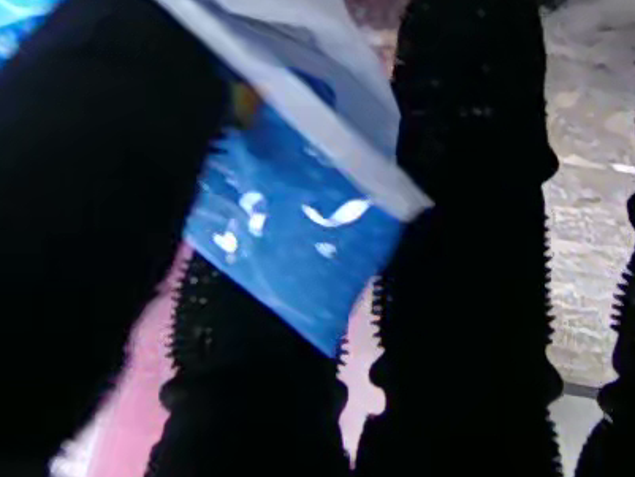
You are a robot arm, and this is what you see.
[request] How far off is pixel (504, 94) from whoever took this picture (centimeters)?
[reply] 9.1
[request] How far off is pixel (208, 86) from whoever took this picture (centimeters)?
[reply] 8.4
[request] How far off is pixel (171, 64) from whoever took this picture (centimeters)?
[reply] 8.2
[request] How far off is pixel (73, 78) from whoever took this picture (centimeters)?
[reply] 7.6
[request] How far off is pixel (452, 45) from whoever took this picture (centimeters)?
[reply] 9.1
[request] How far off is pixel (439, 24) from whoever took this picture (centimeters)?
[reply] 9.3
